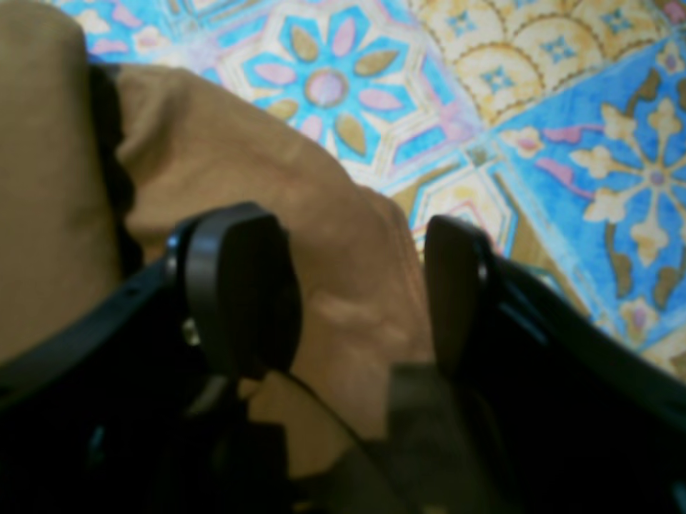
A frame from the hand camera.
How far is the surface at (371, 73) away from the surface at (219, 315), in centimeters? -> 11.1
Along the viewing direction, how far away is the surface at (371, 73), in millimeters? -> 147
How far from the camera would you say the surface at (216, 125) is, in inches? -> 4.7
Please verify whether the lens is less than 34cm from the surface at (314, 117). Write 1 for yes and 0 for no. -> 1
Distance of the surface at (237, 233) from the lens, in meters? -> 0.085
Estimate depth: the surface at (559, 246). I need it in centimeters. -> 13.3
